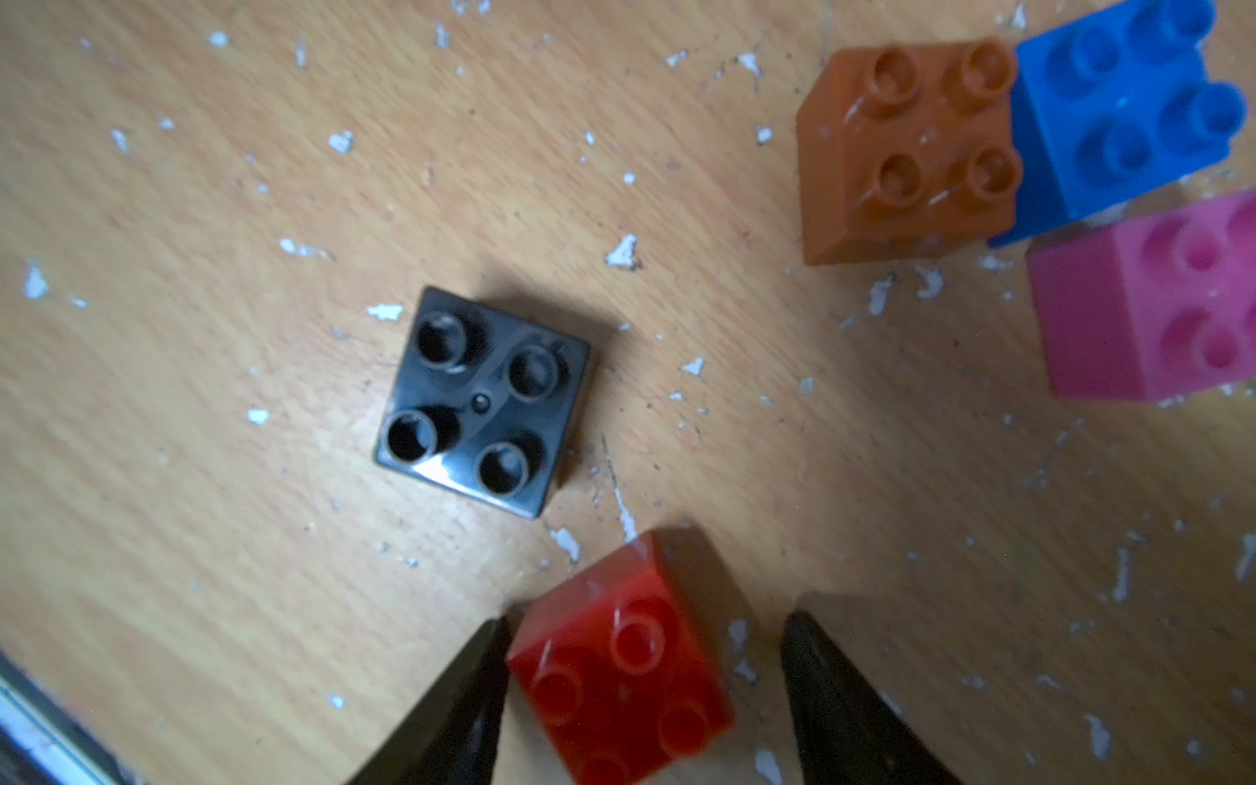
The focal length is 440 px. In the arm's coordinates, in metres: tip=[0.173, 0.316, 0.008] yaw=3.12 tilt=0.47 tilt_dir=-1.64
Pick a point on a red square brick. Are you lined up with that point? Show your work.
Red square brick: at (623, 672)
Going straight down, the gripper lands at: (638, 639)
Gap right in the image ≈ -0.003 m
Gap up in the image ≈ 0.004 m
Image right, in the arm's axes = (cos(yaw), sin(yaw)) = (cos(3.12), sin(3.12)) = (-1.000, 0.022)
Image up, in the arm's axes = (-sin(yaw), cos(yaw)) = (-0.022, -1.000)
Move = gap right · image right + gap up · image up = -0.003 · (-1.000, 0.022) + 0.004 · (-0.022, -1.000) = (0.003, -0.004) m
New position = tip + move = (0.173, 0.316) + (0.003, -0.004) = (0.176, 0.312) m
Length of the move = √(0.003² + (-0.004)²) = 0.005 m
Lined up (within 0.02 m)? 0.005 < 0.02, so yes
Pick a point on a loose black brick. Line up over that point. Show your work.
Loose black brick: at (483, 400)
Going straight down, the gripper lands at: (638, 639)
Gap right in the image ≈ -0.028 m
Gap up in the image ≈ 0.048 m
Image right, in the arm's axes = (cos(yaw), sin(yaw)) = (cos(3.12), sin(3.12)) = (-1.000, 0.022)
Image up, in the arm's axes = (-sin(yaw), cos(yaw)) = (-0.022, -1.000)
Move = gap right · image right + gap up · image up = -0.028 · (-1.000, 0.022) + 0.048 · (-0.022, -1.000) = (0.027, -0.049) m
New position = tip + move = (0.173, 0.316) + (0.027, -0.049) = (0.200, 0.267) m
Length of the move = √(0.027² + (-0.049)²) = 0.056 m
Lined up before moving (within 0.02 m)? 0.056 ≥ 0.02, so no
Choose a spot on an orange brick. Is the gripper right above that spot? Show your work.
Orange brick: at (907, 149)
Going straight down, the gripper lands at: (638, 639)
Gap right in the image ≈ 0.044 m
Gap up in the image ≈ 0.088 m
Image right, in the arm's axes = (cos(yaw), sin(yaw)) = (cos(3.12), sin(3.12)) = (-1.000, 0.022)
Image up, in the arm's axes = (-sin(yaw), cos(yaw)) = (-0.022, -1.000)
Move = gap right · image right + gap up · image up = 0.044 · (-1.000, 0.022) + 0.088 · (-0.022, -1.000) = (-0.046, -0.087) m
New position = tip + move = (0.173, 0.316) + (-0.046, -0.087) = (0.127, 0.229) m
Length of the move = √((-0.046)² + (-0.087)²) = 0.098 m
Lined up (within 0.02 m)? 0.098 ≥ 0.02, so no
